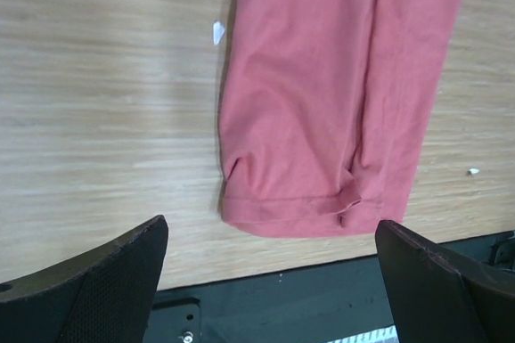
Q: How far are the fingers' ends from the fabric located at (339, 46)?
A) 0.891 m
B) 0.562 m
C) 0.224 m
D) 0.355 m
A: C
